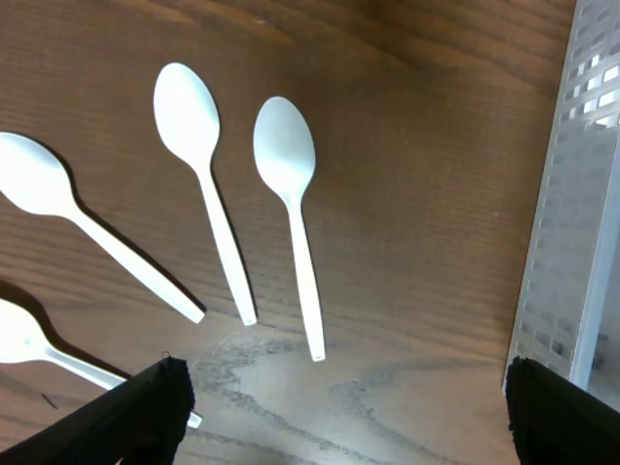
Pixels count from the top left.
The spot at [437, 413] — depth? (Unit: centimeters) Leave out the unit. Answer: 27.6
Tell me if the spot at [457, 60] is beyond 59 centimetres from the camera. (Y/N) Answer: N.
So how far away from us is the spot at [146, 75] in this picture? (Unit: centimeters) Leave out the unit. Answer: 26.9
